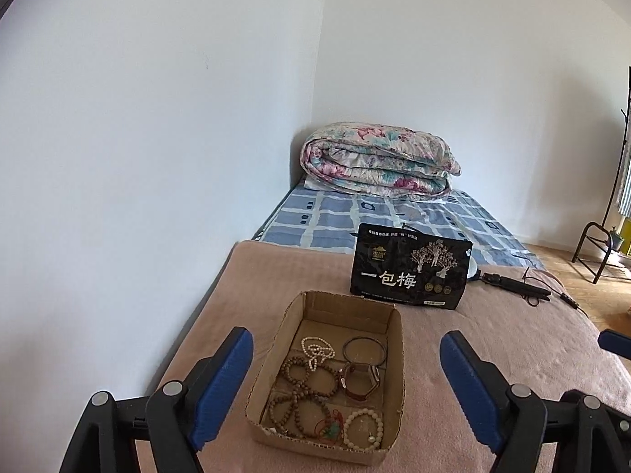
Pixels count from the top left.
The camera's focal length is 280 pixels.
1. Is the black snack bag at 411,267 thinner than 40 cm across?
yes
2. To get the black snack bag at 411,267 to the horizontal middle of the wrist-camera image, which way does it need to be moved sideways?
left
